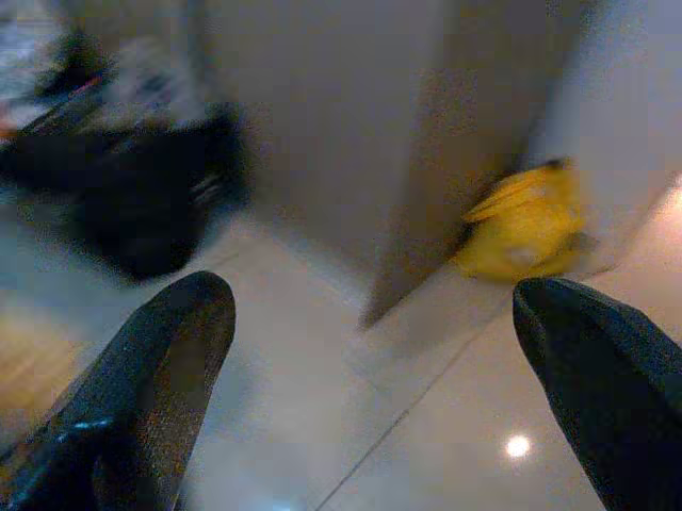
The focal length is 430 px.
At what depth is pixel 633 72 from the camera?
0.86m

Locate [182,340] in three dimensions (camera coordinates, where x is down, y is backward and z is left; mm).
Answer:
(15, -73, 27)

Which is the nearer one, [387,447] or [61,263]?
[387,447]

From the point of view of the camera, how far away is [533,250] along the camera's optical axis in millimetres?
900

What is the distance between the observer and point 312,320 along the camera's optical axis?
3.160 ft

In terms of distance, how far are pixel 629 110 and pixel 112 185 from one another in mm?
1074

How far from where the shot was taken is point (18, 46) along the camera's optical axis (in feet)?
3.43

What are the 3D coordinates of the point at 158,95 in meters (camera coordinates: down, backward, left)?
(-0.327, -0.905, 0.385)

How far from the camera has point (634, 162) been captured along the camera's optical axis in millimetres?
916

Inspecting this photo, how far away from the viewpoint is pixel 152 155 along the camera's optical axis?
889 mm

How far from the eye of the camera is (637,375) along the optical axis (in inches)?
2.58

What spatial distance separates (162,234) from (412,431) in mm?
665

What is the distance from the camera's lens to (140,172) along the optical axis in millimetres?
888

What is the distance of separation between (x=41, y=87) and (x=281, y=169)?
62.4 cm

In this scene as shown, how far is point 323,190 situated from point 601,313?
83.3 centimetres

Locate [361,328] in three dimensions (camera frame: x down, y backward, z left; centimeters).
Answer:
(17.3, -96.1, -4.6)

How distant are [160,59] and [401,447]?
0.94 metres

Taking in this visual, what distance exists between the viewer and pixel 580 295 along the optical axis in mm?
85

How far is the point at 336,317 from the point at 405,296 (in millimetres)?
173
